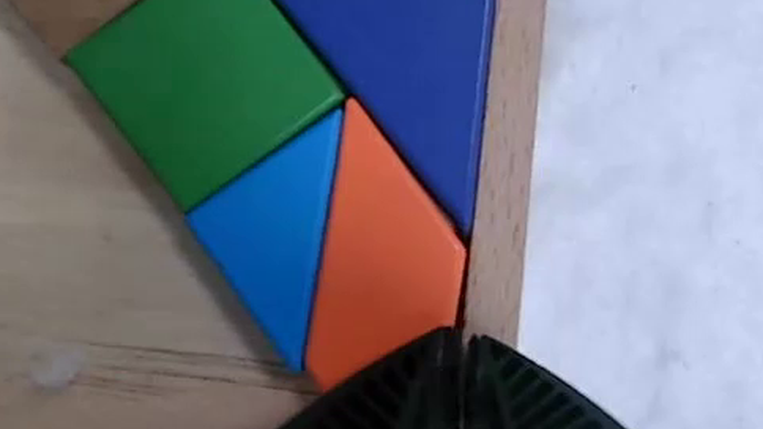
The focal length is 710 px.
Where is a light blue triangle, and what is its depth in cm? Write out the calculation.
Location: (268, 238)
Endpoints: (186, 218), (321, 240)
Size in pixels = sqrt((321 - 186)^2 + (240 - 218)^2) = 137 px
Physical size ≈ 2.5 cm
Depth = focal length * physical size / size in pixels = 710 * 2.5 / 137 = 13.0 cm
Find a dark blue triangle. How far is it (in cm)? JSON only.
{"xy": [388, 40], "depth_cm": 13.6}
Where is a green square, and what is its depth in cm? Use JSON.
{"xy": [208, 71], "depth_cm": 13.3}
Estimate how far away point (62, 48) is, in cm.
13.8
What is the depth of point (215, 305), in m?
0.135
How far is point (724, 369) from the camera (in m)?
0.143
